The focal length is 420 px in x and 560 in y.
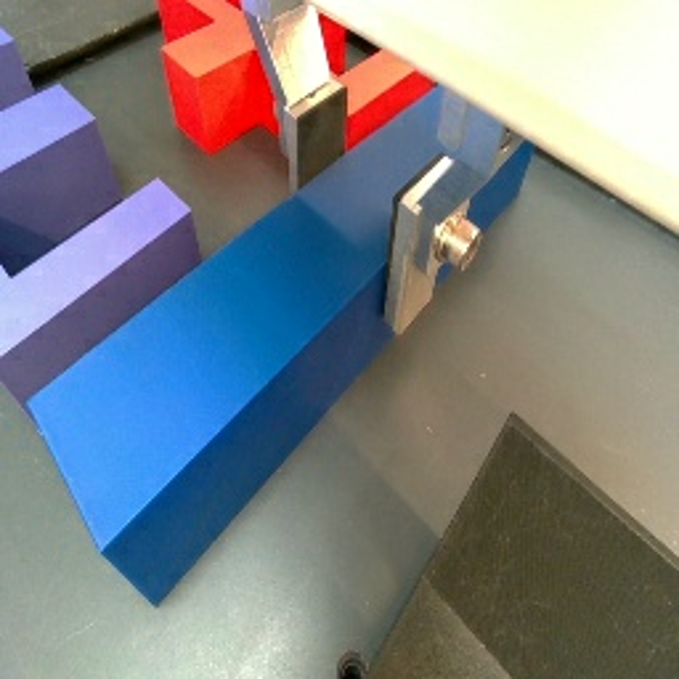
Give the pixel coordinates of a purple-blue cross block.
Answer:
(80,226)

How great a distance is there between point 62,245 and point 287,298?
0.073m

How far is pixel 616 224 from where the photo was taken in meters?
0.194

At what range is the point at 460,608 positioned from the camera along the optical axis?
0.348 feet

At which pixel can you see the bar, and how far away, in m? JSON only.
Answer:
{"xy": [240, 346], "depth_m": 0.122}

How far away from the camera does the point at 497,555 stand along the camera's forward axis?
101 millimetres

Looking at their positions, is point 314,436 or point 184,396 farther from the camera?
point 314,436

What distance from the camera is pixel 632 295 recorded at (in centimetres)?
17.3

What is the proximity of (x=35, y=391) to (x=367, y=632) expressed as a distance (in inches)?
4.34

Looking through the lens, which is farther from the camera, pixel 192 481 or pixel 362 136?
pixel 362 136

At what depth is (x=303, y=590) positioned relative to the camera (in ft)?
0.376

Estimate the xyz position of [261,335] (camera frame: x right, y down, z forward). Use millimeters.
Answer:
(-21, -2, 124)

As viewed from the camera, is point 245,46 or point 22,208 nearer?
point 22,208

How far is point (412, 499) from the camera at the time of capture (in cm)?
12.8

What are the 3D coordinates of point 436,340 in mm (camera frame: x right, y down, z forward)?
(40, 0, 157)

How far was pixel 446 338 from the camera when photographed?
0.519ft

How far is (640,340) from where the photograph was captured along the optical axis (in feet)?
0.530

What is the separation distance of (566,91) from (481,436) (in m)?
0.096

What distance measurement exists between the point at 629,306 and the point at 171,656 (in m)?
0.190
